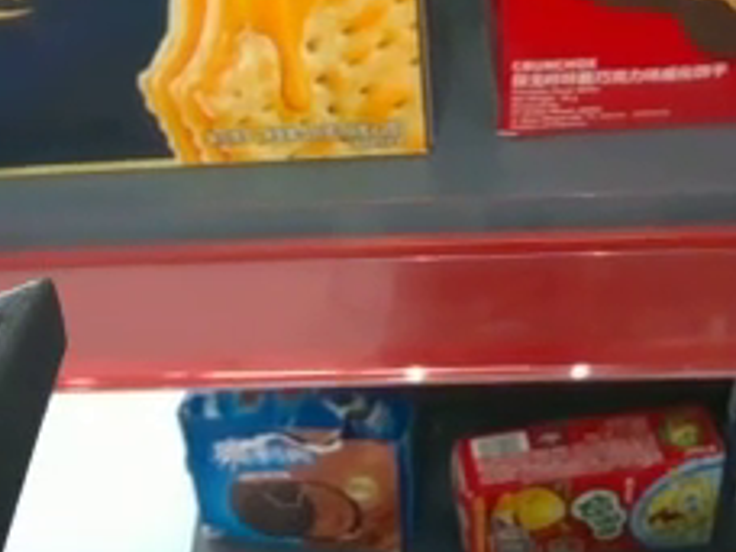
[INFO] more distant: the surface at (673, 421) or the shelf at (647, 295): The surface at (673, 421)
[INFO] camera range to the surface at (259, 59): 0.268m
[INFO] the surface at (256, 75) z distance from camera: 0.271m
